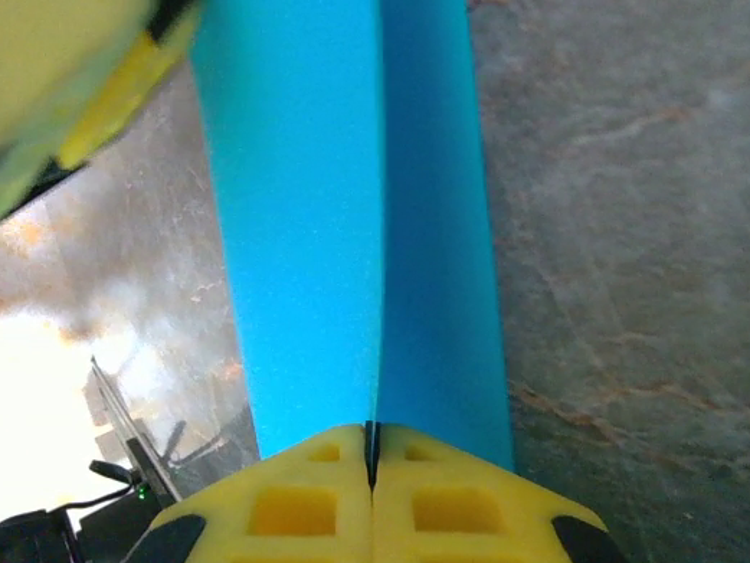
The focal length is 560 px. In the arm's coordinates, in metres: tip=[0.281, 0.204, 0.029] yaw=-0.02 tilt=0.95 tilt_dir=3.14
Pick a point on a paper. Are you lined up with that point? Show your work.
Paper: at (315, 160)
Where the gripper would land if lowered vertically: (419, 432)
Gap right in the picture ≈ -0.035 m
Gap up in the picture ≈ 0.040 m
Picture right, in the arm's axes = (cos(yaw), sin(yaw)) = (cos(-0.02), sin(-0.02)) = (1.000, -0.020)
Picture up, in the arm's axes = (-sin(yaw), cos(yaw)) = (0.020, 1.000)
Move = gap right × picture right + gap up × picture up = -0.035 × (1.000, -0.020) + 0.040 × (0.020, 1.000) = (-0.034, 0.041) m
New position = tip + move = (0.281, 0.204) + (-0.034, 0.041) = (0.247, 0.245) m
Length of the move = √((-0.034)² + 0.041²) = 0.053 m
Lined up (within 0.02 m)? 0.053 ≥ 0.02, so no
